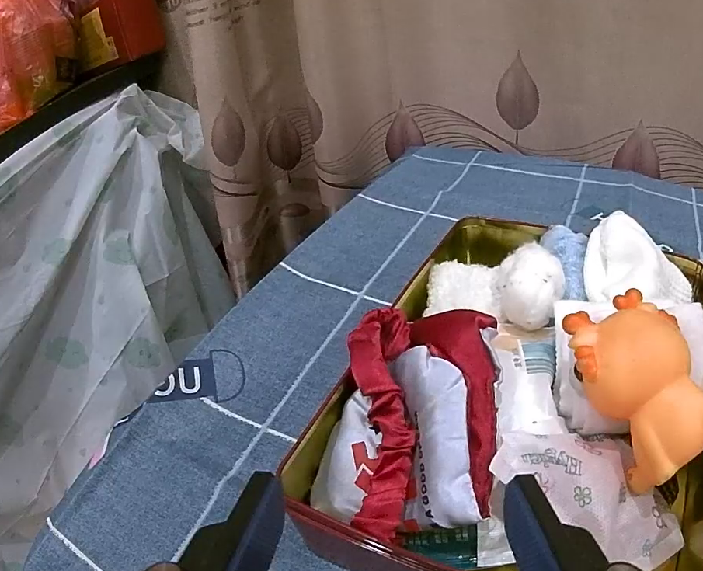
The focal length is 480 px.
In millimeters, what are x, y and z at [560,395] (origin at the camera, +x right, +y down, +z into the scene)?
(93, 48, 194)

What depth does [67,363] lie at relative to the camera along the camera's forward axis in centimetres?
59.4

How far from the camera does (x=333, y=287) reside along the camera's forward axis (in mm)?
355

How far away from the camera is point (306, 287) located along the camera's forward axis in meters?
0.36

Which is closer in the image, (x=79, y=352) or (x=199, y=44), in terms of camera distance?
(x=199, y=44)

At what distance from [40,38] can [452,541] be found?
759mm

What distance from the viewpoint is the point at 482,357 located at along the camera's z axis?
0.626 feet

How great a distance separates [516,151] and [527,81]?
0.284 ft

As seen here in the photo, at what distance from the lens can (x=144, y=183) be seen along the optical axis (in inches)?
25.25

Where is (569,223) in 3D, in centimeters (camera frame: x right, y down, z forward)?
(19.0, -6.0, 38.9)

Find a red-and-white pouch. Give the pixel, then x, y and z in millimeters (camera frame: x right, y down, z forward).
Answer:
(425, 431), at (28, 57, 177)

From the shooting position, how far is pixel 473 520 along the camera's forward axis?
0.506ft

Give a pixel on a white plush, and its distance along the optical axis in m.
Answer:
[530,283], 0.231 m

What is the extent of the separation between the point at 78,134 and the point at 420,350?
619 millimetres

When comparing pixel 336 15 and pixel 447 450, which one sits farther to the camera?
pixel 336 15

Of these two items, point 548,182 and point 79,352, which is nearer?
point 548,182

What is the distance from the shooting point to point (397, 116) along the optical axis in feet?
1.90

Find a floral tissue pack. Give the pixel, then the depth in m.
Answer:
(588, 501), 0.145 m

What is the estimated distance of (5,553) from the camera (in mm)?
487

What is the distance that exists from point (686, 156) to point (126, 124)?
2.374ft
